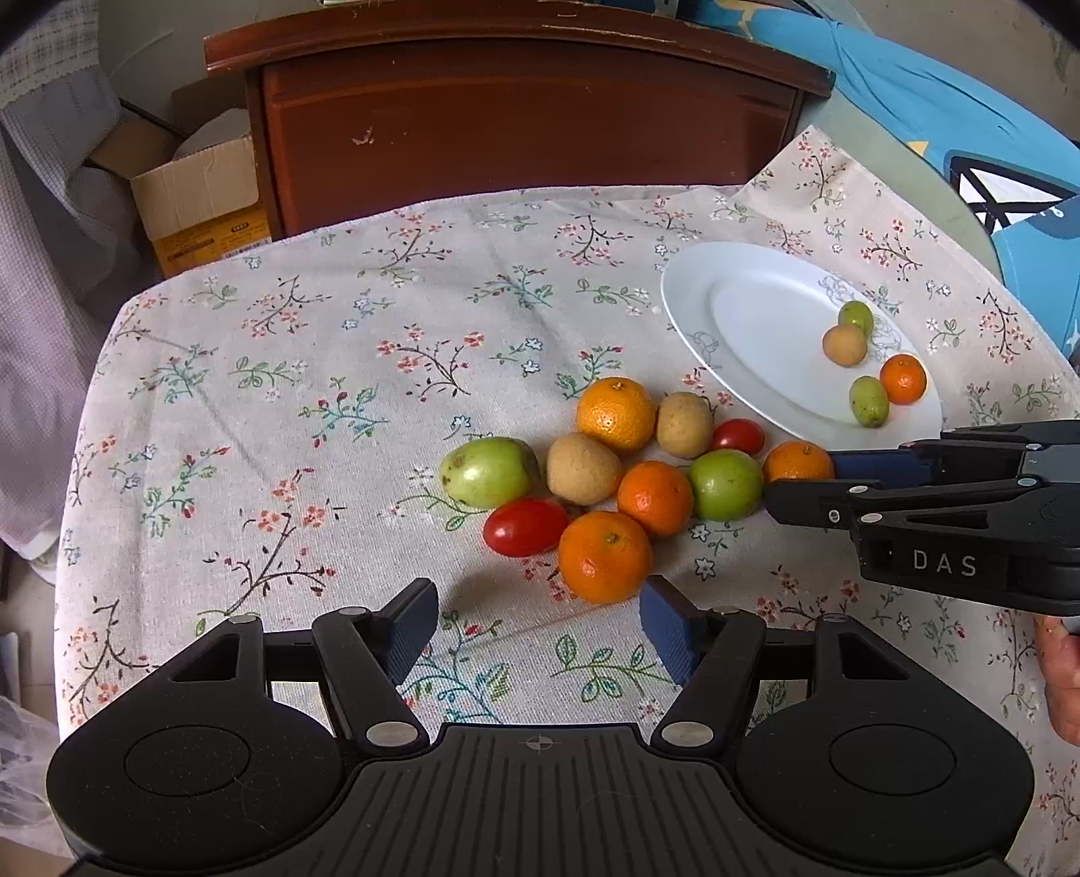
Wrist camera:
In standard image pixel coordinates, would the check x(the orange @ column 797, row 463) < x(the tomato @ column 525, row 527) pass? No
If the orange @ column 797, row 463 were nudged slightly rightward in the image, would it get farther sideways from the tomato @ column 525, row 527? Yes
